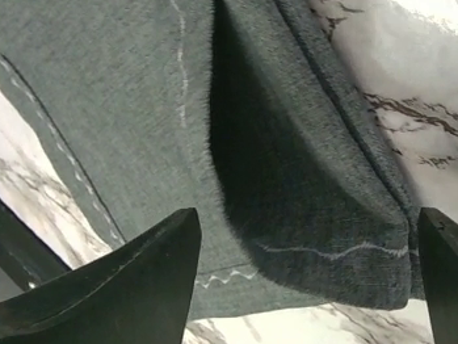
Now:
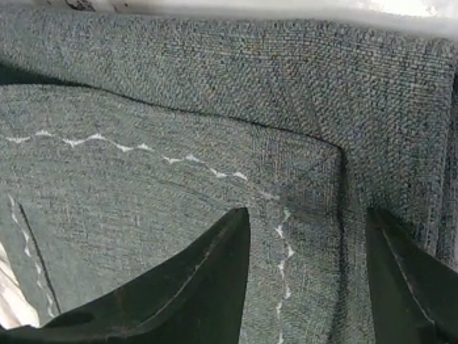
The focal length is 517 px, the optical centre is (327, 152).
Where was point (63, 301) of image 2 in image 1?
[77, 187]
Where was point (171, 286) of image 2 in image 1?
on the gripper
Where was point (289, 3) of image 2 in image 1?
out of view
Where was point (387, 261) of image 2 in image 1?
on the gripper
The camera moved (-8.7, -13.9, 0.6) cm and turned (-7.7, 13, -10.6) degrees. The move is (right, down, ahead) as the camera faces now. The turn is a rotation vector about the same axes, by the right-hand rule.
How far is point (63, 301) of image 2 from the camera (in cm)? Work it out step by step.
In image 1: (77, 187)
Lens distortion: small
Corrected for the turn = (77, 187) rotated by (7.7, -13, 10.6) degrees = (-86, 51)
Shift in y = 51 - 301 = -250 px
Pixels from centre = 51 - 152 = -101 px
Depth = (focal length × move down - pixels from centre × move ahead) / shift = (517 × (-13.9) - (-101) × 0.6) / (-250) = (-7186.3 - (-60.6)) / (-250) = -7125.7 / (-250) = 28.5 cm
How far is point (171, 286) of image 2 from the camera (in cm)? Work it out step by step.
In image 1: it moves with the camera, so can't triangulate
Depth ≈ 9.0 cm
